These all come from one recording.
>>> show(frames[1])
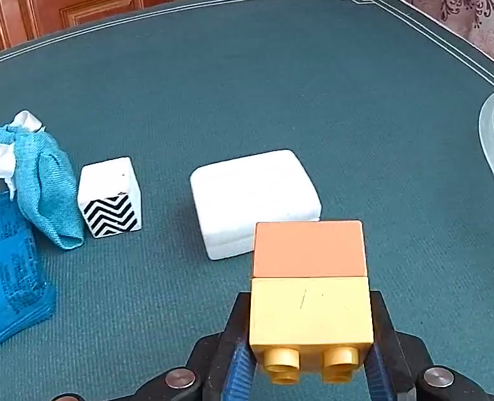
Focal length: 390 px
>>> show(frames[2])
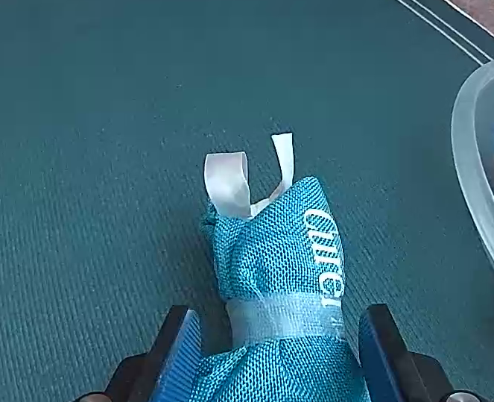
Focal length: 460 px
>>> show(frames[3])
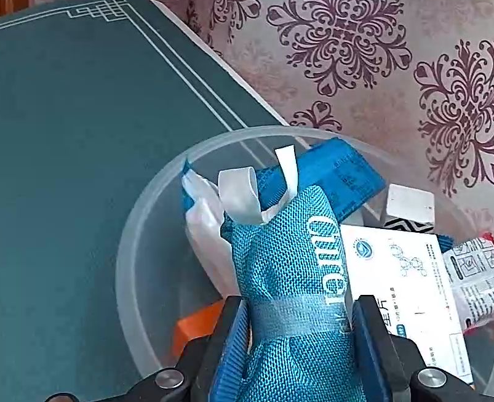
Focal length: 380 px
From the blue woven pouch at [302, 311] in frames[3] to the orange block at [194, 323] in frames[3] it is 63 millimeters.
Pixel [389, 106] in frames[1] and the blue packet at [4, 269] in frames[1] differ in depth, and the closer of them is the blue packet at [4, 269] in frames[1].
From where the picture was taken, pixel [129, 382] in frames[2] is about 86 millimeters away.
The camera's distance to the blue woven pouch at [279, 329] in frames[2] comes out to 109 millimeters.
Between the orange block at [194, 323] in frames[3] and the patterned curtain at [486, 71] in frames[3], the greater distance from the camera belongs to the patterned curtain.
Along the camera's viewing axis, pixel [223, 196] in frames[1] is 195 millimeters out.
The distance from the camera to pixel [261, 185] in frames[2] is 195 millimeters.
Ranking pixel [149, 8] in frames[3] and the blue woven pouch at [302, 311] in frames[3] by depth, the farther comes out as pixel [149, 8] in frames[3].
